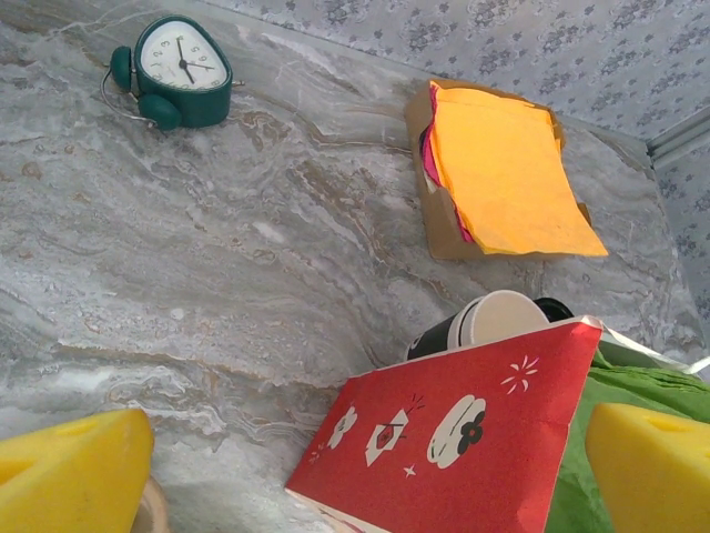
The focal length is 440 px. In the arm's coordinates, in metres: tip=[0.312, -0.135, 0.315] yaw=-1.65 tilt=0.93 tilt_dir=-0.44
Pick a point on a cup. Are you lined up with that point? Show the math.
Cup: pixel (494, 321)
Going straight down, the gripper lands at: (208, 444)
Error right in the picture ≈ 0.192 m
Error up in the picture ≈ 0.092 m
Picture right, in the arm's axes = (cos(yaw), sin(yaw)) = (cos(-1.65), sin(-1.65)) = (-0.079, -0.997)
Picture up, in the arm's axes = (-sin(yaw), cos(yaw)) = (0.997, -0.079)
Move = error right * picture right + error up * picture up = 0.192 * (-0.079, -0.997) + 0.092 * (0.997, -0.079) = (0.077, -0.199) m
New position = tip + move = (0.312, -0.135) + (0.077, -0.199) = (0.389, -0.334) m
Distance to move = sqrt(0.077^2 + (-0.199)^2) = 0.213 m
Lined up (within 0.02 m)? 0.213 >= 0.02, so no
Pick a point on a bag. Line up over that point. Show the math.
Bag: pixel (466, 433)
Going straight down, the gripper lands at: (208, 444)
Error right in the picture ≈ 0.093 m
Error up in the picture ≈ 0.003 m
Picture right, in the arm's axes = (cos(yaw), sin(yaw)) = (cos(-1.65), sin(-1.65)) = (-0.079, -0.997)
Picture up, in the arm's axes = (-sin(yaw), cos(yaw)) = (0.997, -0.079)
Move = error right * picture right + error up * picture up = 0.093 * (-0.079, -0.997) + 0.003 * (0.997, -0.079) = (-0.004, -0.093) m
New position = tip + move = (0.312, -0.135) + (-0.004, -0.093) = (0.308, -0.228) m
Distance to move = sqrt((-0.004)^2 + (-0.093)^2) = 0.093 m
Already lined up (within 0.02 m)? 0.093 >= 0.02, so no
